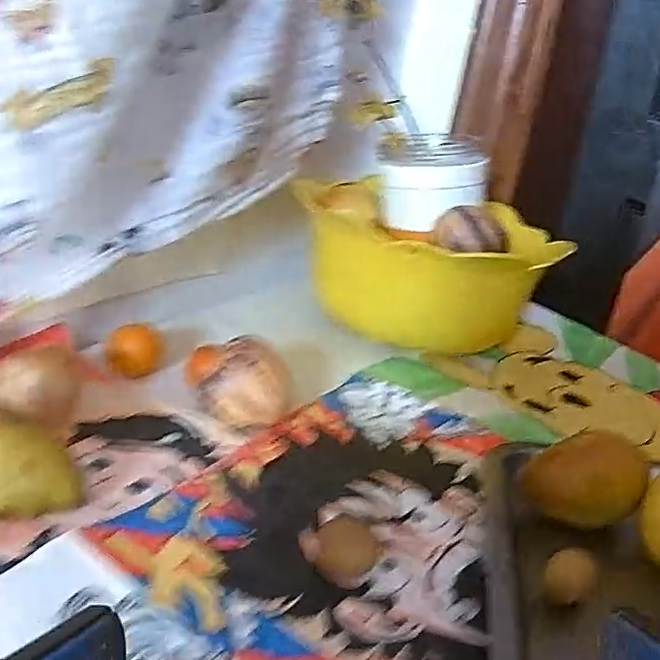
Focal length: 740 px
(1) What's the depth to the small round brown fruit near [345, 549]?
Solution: approx. 326 mm
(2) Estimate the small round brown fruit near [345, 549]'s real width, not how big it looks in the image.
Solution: approx. 30 mm
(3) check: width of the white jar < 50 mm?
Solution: no
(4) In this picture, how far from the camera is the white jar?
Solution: approx. 499 mm
